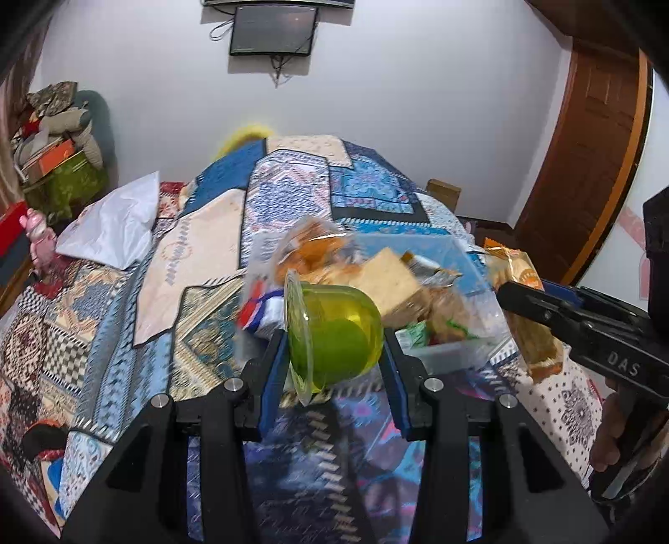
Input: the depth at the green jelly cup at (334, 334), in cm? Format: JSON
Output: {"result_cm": 8.9}
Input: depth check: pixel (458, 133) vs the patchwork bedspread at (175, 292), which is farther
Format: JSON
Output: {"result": "pixel (458, 133)"}
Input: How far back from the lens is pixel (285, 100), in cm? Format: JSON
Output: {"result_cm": 109.2}
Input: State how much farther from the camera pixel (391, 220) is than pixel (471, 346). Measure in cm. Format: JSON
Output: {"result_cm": 33.4}
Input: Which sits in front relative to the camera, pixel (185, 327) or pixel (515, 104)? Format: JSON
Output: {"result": "pixel (185, 327)"}
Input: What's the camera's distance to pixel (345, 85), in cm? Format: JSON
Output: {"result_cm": 108.1}
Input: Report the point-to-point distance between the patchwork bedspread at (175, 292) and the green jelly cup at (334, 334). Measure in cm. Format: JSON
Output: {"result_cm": 29.4}
